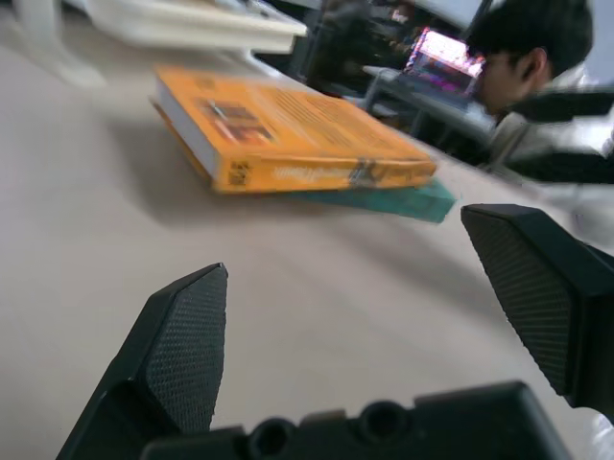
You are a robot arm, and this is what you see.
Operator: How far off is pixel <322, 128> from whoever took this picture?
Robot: 326 mm
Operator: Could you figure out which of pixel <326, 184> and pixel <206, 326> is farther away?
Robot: pixel <326, 184>
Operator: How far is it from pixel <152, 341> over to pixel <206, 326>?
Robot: 22 mm
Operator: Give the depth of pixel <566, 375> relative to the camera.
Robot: 68 mm
